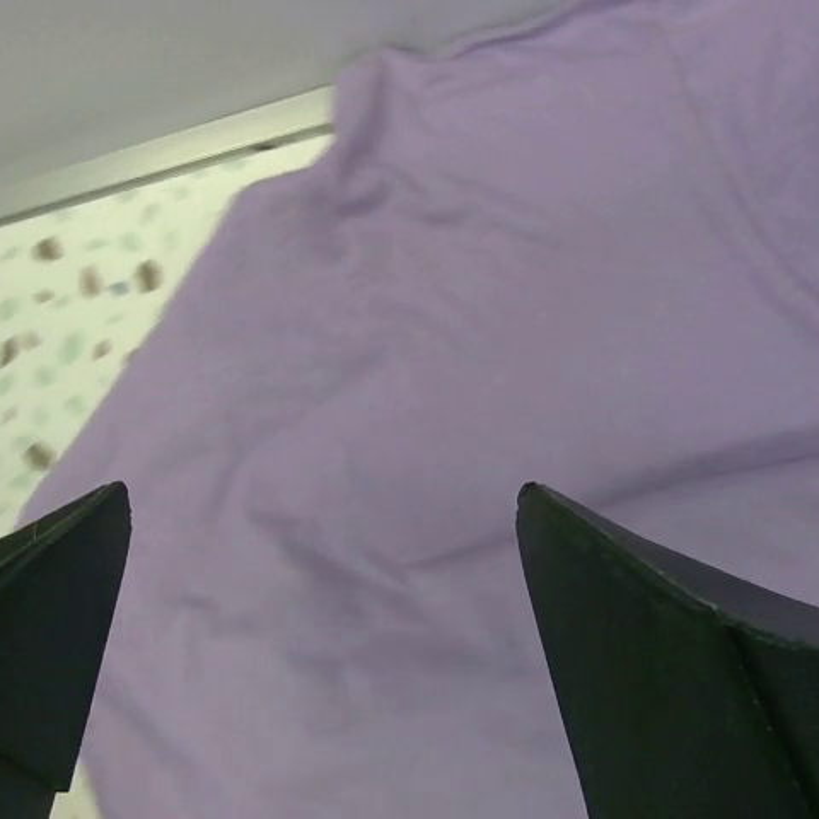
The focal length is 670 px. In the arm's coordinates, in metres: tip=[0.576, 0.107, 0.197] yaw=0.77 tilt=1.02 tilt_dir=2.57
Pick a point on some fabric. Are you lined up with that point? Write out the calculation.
Fabric: pixel (562, 263)
Spot straight below the gripper: (457, 493)
Error right in the image ≈ 0.051 m
Error up in the image ≈ 0.106 m
Image right, in the arm's axes = (cos(yaw), sin(yaw)) = (cos(0.77), sin(0.77)) = (0.718, 0.696)
Image up, in the arm's axes = (-sin(yaw), cos(yaw)) = (-0.696, 0.718)
Move = error right * image right + error up * image up = 0.051 * (0.718, 0.696) + 0.106 * (-0.696, 0.718) = (-0.037, 0.112) m
New position = tip + move = (0.576, 0.107) + (-0.037, 0.112) = (0.539, 0.219) m
Length of the move = sqrt((-0.037)^2 + 0.112^2) = 0.118 m
Lined up (within 0.02 m)? 0.118 >= 0.02, so no
